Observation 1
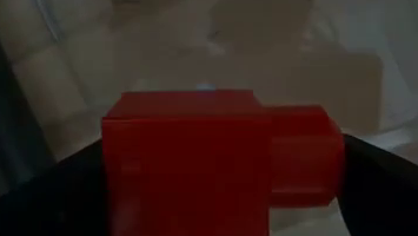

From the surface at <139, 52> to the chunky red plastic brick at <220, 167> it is 3.9 inches.
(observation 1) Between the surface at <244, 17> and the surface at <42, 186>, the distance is 4.5 inches.
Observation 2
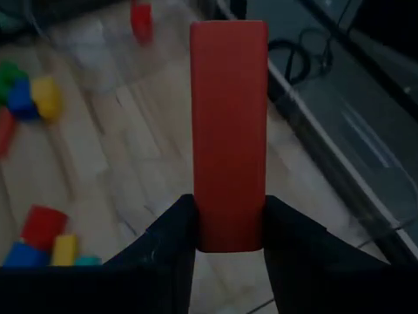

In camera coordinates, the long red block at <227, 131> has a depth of 3.7 inches.
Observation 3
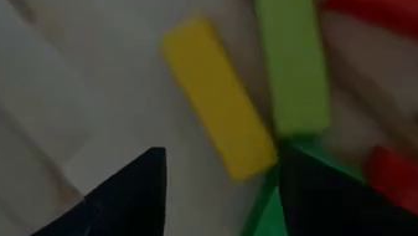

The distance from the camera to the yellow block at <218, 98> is 7.0 inches.
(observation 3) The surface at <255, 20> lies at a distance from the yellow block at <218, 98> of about 1.6 inches.
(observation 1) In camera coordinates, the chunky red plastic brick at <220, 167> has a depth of 3.4 inches.
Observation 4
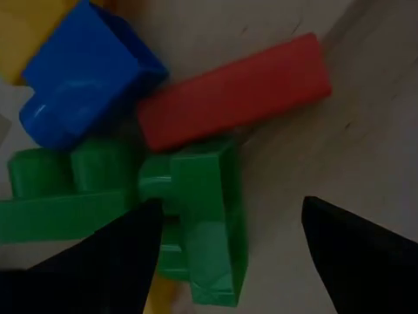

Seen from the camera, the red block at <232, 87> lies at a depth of 4.5 inches.
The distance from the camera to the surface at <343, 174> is 5.1 inches.
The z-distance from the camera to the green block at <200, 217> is 4.3 inches.
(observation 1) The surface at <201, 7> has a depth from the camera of 6.4 inches.
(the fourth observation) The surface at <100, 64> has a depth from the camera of 4.0 inches.
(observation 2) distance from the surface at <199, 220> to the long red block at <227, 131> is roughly 1.3 inches
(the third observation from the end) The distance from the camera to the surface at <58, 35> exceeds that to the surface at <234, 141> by 15.2 inches.
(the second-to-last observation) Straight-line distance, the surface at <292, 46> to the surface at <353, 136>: 2.1 inches.
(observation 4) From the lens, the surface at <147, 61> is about 4.3 inches away.
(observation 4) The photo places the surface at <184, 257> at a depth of 4.6 inches.
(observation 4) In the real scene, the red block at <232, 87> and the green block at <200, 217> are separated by 2.1 inches, point to point.
